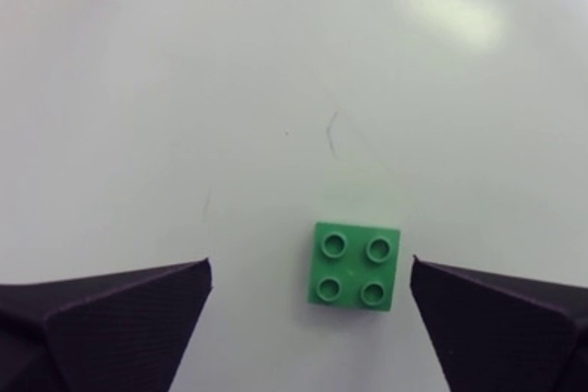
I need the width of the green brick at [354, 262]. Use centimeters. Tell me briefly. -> Width-wise, the green brick at [354, 262] comes in at 3.2 cm.
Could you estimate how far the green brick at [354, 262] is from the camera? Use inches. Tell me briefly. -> In this image, the depth of the green brick at [354, 262] is roughly 4.9 in.
